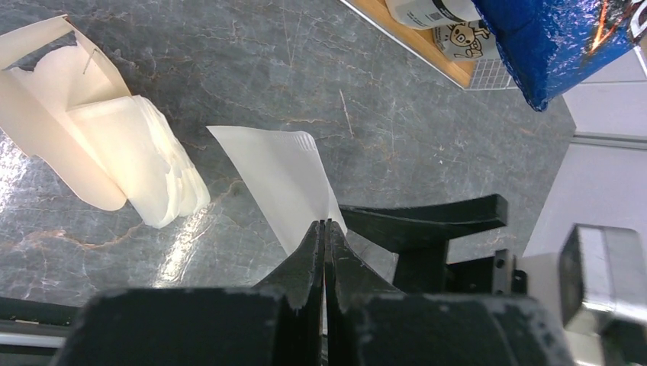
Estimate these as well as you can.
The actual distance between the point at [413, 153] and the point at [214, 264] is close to 34 centimeters.
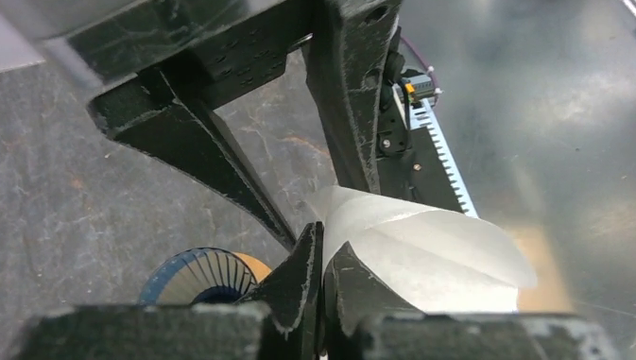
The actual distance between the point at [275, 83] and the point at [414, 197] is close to 29 centimeters.
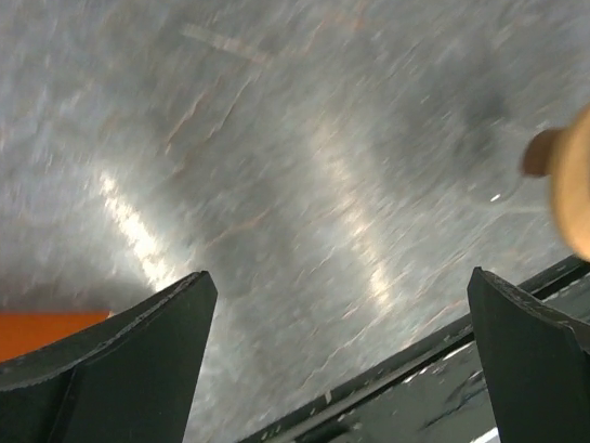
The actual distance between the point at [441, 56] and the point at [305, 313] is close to 26 centimeters.
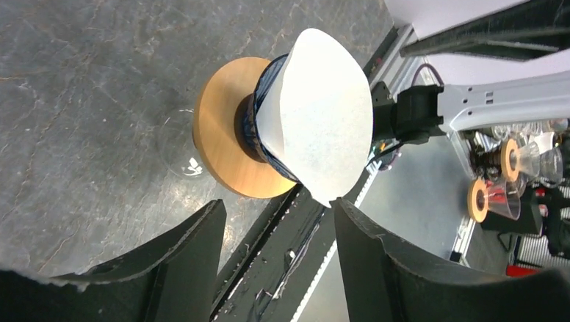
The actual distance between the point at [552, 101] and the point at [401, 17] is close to 43 centimeters.
